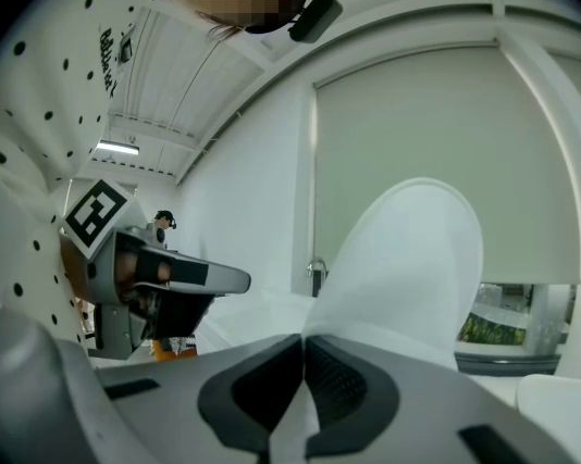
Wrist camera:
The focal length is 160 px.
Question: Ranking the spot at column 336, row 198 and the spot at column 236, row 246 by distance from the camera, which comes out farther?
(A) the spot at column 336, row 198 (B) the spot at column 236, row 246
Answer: B

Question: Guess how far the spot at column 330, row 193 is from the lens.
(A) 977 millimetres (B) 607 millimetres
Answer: A

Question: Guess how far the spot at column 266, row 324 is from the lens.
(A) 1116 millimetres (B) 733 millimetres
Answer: B

